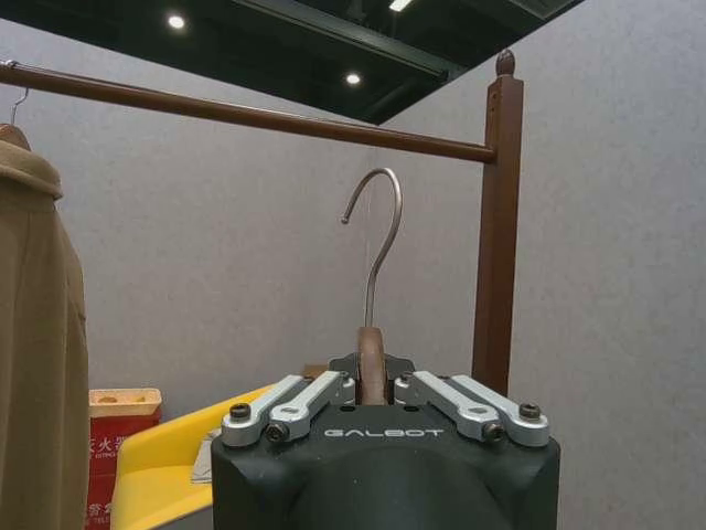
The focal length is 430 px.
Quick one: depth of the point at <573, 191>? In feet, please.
3.3 ft
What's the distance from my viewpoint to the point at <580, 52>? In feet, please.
3.4 ft
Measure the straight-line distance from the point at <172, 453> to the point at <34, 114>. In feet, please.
3.9 ft
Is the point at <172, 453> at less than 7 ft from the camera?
yes
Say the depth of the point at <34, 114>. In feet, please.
4.6 ft
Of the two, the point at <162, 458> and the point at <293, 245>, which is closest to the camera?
the point at <162, 458>
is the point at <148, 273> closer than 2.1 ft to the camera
no
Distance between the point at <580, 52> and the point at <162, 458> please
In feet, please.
5.4 ft
